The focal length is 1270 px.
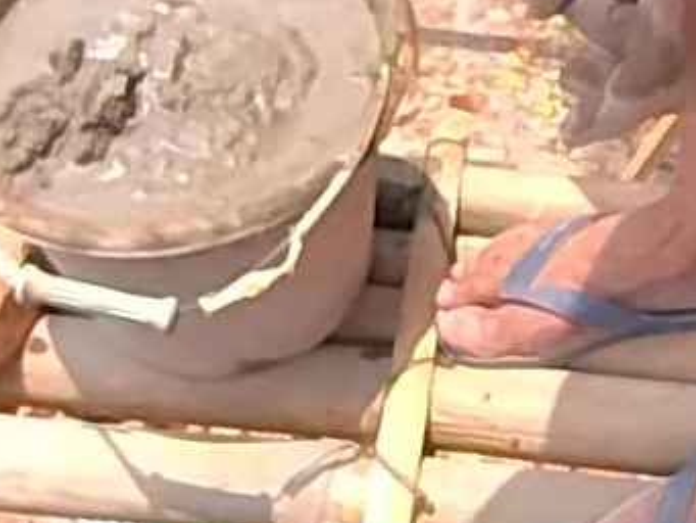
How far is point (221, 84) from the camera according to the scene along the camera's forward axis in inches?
30.16

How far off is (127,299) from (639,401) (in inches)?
14.14

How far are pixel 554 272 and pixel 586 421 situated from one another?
0.335 feet

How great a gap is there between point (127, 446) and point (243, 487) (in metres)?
0.082

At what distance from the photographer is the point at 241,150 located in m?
0.728

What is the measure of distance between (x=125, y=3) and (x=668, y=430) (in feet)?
1.451

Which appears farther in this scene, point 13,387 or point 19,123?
point 13,387

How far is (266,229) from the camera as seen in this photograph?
26.73 inches

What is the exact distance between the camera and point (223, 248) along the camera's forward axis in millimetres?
675

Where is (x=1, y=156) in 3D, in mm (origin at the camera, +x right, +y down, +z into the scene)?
(-193, -58, 751)

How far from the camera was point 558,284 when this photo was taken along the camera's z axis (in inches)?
32.72

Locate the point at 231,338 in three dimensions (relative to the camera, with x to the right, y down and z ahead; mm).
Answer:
(-78, 53, 877)

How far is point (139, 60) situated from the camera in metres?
0.806

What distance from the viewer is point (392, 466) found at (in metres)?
0.799

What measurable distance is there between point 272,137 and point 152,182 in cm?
7.2

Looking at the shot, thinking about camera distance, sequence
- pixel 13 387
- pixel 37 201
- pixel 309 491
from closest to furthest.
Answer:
1. pixel 37 201
2. pixel 309 491
3. pixel 13 387

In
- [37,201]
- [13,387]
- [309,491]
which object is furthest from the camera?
[13,387]

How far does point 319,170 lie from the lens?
70.2 centimetres

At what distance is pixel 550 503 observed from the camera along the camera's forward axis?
2.504 feet

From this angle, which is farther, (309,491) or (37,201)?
(309,491)

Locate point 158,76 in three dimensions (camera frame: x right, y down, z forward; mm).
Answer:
(-113, -110, 798)

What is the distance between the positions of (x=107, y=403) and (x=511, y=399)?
27.3 cm
